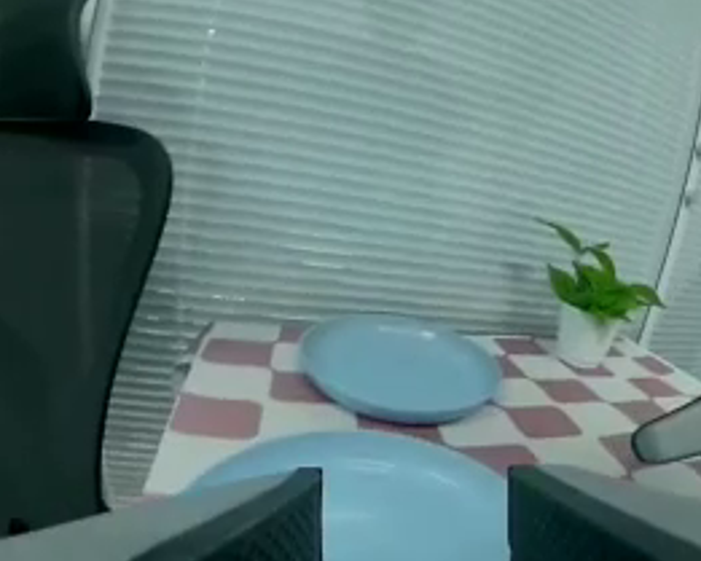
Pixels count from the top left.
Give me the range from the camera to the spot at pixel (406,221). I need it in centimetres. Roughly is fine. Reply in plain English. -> From the lens, the spot at pixel (406,221) is about 64 centimetres away.
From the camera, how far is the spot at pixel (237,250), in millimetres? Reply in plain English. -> From the viewpoint of this photo, the spot at pixel (237,250) is 615 millimetres away.
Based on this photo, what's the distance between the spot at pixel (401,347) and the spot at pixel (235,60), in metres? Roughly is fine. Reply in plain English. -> The distance separating the spot at pixel (401,347) and the spot at pixel (235,60) is roughly 0.47 metres.
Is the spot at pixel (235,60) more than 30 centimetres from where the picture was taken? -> Yes.
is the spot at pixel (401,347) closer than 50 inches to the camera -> Yes.
